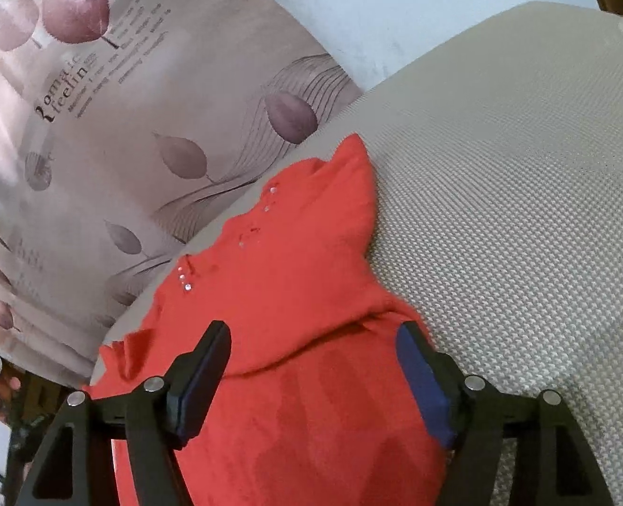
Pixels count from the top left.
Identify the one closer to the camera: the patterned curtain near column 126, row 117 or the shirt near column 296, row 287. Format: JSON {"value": "shirt"}
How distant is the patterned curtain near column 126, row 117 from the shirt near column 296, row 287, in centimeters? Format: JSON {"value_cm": 31.6}
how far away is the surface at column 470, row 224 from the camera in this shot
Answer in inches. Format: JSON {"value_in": 5.7}
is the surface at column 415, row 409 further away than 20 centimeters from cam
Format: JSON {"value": false}
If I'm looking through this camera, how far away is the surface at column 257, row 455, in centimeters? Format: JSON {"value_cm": 14.1}
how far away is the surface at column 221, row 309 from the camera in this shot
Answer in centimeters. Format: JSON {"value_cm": 23.6}
